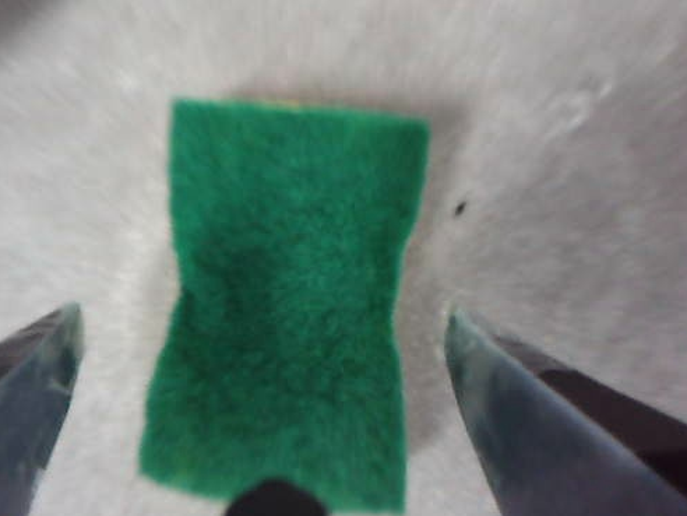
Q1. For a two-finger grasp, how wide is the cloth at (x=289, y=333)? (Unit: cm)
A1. 5.7 cm

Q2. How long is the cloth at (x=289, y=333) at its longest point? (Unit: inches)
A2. 3.7 in

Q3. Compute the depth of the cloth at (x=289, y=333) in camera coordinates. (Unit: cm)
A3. 16.1 cm

